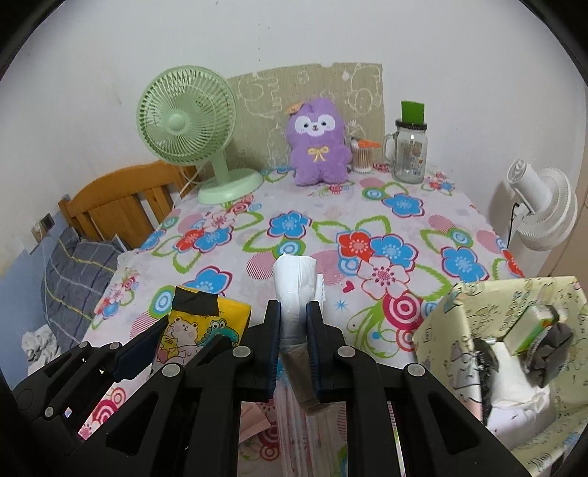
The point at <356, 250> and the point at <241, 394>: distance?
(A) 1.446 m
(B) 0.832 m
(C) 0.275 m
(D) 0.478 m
C
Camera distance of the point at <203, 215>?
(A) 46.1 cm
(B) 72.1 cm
A
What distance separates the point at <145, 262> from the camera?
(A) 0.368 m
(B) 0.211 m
A
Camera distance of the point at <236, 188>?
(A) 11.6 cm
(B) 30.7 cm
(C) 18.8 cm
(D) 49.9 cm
D
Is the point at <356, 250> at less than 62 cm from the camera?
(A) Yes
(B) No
A
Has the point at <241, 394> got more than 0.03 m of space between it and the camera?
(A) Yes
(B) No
A
